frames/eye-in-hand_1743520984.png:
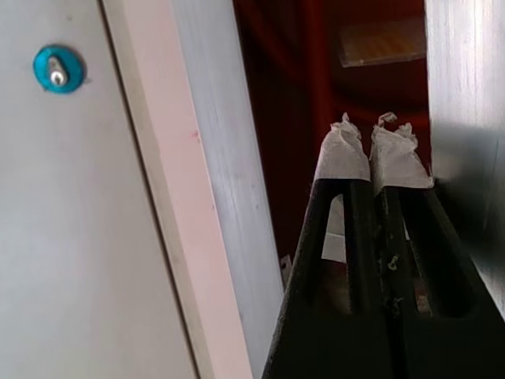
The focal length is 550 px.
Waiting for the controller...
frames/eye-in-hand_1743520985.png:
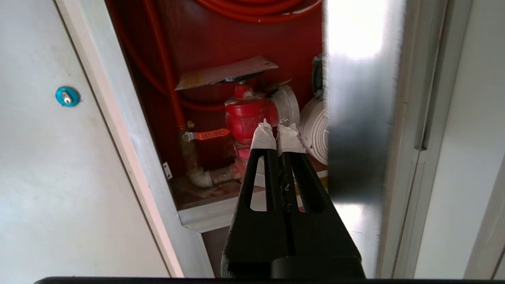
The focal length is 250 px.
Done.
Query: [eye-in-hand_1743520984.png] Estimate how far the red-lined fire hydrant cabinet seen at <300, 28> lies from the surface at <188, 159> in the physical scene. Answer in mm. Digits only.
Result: 207
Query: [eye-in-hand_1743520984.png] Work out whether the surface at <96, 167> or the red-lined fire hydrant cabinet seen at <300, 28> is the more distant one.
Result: surface at <96, 167>
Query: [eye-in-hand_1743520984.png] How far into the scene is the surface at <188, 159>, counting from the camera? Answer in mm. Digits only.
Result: 584
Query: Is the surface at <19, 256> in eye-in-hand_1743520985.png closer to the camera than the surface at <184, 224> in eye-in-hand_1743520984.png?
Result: nope
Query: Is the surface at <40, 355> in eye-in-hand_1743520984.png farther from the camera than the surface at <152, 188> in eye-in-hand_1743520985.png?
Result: yep
